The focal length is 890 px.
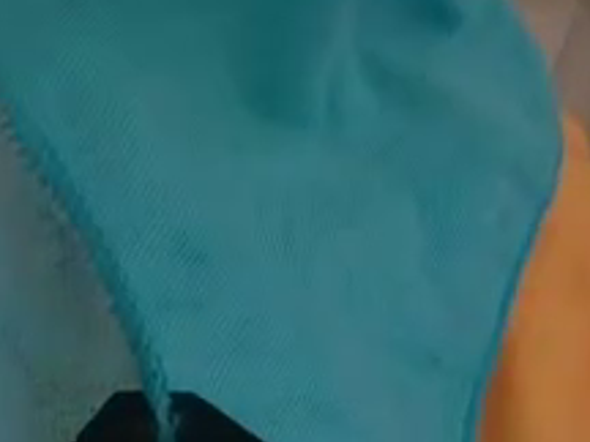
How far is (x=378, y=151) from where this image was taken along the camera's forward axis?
357mm

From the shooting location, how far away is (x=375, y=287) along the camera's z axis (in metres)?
0.338

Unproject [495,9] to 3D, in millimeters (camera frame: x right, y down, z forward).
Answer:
(78, -85, 395)

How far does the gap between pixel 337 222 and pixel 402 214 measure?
0.036 metres

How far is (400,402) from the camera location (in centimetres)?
32.7

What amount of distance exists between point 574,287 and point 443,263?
0.097 meters

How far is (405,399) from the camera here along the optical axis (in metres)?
0.329

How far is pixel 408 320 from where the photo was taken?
34.6 centimetres

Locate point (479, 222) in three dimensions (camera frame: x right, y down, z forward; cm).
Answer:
(7.0, 0.1, 37.9)

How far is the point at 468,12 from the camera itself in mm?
384

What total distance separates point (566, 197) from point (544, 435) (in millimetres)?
106

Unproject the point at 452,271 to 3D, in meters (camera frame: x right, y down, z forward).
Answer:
(0.058, 0.020, 0.367)

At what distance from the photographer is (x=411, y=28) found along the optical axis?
37.1 cm

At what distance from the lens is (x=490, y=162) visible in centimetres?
38.6

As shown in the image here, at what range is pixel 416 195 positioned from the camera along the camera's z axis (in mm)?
365

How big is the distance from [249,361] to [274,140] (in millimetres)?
83

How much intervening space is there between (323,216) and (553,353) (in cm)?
14.9

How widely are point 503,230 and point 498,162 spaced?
0.091ft
